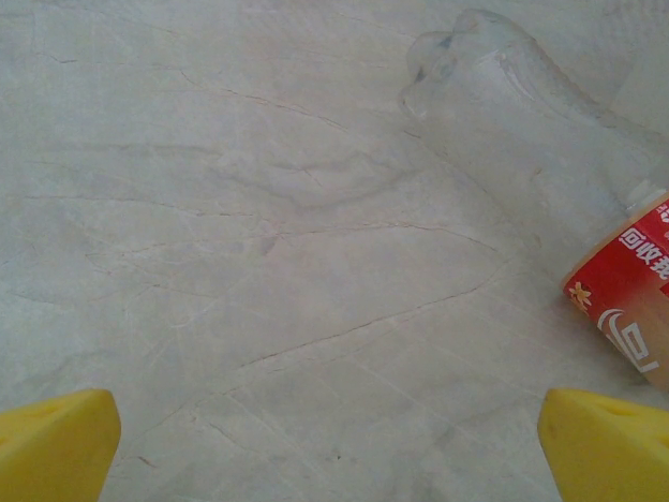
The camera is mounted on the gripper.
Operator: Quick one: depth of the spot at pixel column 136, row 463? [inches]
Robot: 4.9
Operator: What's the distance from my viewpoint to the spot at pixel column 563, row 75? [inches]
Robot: 6.8
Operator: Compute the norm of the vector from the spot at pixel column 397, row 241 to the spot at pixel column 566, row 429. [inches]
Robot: 4.2
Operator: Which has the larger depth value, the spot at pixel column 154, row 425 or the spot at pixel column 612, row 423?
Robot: spot at pixel column 154, row 425
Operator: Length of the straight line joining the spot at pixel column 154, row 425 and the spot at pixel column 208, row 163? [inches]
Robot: 4.7
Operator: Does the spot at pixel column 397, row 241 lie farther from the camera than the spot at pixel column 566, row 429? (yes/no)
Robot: Yes.
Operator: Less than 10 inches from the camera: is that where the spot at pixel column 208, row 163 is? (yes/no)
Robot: Yes.
